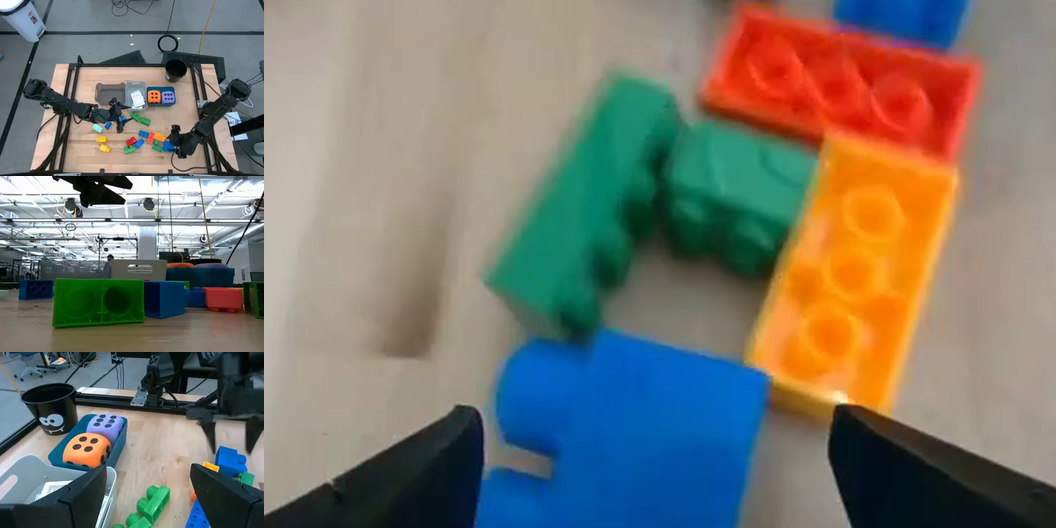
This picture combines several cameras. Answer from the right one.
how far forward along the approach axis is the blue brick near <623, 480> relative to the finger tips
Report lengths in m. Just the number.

0.007

